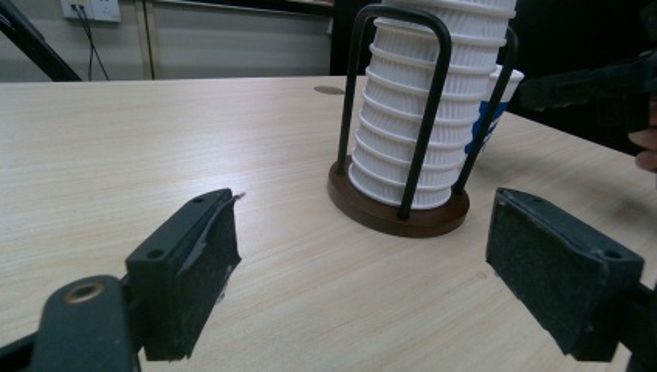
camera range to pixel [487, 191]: 291 millimetres
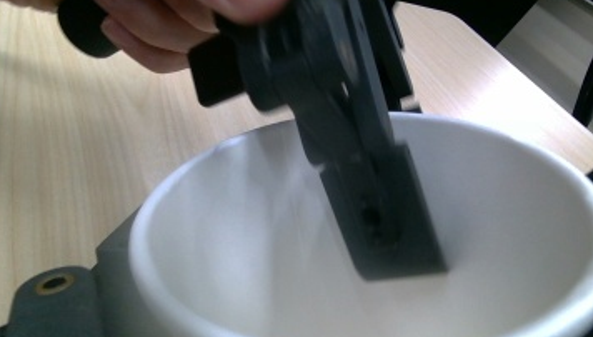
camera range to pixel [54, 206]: 157 millimetres
